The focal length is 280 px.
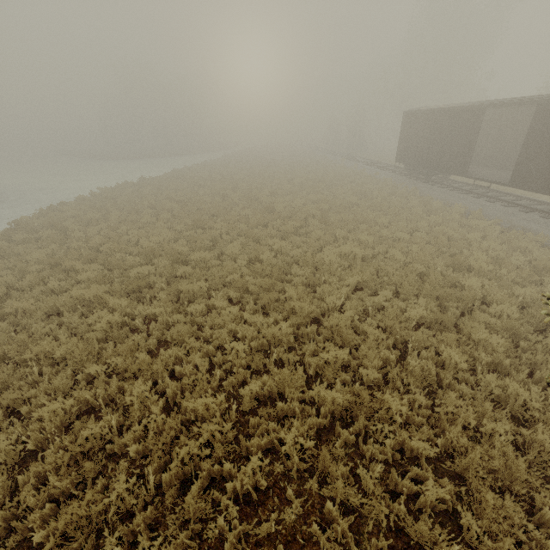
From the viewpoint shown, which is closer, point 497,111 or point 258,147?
point 497,111

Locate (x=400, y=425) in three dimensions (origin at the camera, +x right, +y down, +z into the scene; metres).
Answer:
(2.26, 2.73, 4.98)

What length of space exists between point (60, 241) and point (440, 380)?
15428 millimetres

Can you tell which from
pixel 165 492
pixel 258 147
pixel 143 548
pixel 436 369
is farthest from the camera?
pixel 258 147

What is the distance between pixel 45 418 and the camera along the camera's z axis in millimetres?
4891

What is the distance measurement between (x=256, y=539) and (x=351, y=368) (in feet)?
11.2

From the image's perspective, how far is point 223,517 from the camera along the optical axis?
144 inches

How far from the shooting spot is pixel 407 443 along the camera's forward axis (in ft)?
14.4

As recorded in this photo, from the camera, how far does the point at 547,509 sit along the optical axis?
141 inches

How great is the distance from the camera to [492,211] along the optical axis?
14.4 meters

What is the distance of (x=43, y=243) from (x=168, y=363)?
34.3ft

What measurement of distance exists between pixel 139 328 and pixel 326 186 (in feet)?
61.0

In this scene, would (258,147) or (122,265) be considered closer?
(122,265)

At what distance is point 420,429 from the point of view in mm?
4594

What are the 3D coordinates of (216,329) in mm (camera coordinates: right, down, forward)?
(-1582, 1467, 7391)

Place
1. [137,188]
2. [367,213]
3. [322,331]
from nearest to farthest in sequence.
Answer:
1. [322,331]
2. [367,213]
3. [137,188]

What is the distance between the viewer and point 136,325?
24.8 feet

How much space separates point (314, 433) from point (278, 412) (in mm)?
729

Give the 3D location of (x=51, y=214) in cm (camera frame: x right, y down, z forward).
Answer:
(-1318, -357, 1619)

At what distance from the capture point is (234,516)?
377 centimetres

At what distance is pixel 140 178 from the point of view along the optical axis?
1073 inches

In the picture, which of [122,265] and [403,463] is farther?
[122,265]
